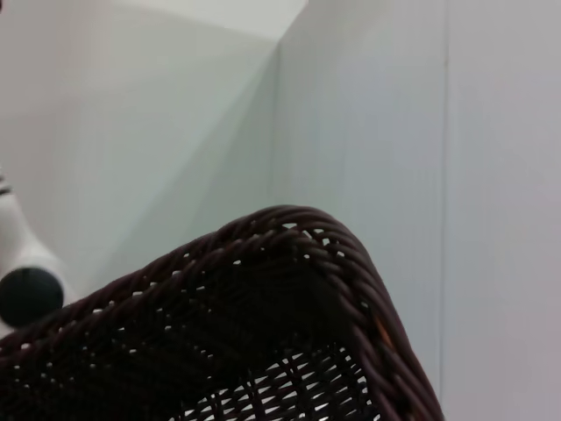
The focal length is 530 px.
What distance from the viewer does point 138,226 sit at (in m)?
1.598

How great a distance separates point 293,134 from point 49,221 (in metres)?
0.741

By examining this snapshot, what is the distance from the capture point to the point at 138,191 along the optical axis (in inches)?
63.38

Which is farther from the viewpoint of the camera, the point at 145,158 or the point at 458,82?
the point at 145,158

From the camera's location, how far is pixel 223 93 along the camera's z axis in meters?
1.759

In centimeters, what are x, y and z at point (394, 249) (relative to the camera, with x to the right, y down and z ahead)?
(20.3, 7.1, 100.3)

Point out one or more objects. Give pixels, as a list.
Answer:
- brown basket (262, 333)

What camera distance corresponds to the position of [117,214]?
1581mm

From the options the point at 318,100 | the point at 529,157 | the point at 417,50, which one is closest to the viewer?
the point at 529,157

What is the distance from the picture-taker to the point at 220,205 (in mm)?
1703

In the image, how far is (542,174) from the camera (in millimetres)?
696

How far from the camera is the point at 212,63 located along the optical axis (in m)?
1.760

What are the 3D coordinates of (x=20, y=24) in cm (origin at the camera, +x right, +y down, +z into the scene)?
(-76.4, -53.7, 153.9)

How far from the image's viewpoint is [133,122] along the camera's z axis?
5.352 ft

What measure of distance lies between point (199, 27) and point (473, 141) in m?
1.201

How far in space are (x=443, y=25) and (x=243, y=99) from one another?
3.081 feet

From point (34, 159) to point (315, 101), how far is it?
2.647ft

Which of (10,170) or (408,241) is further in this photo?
(10,170)
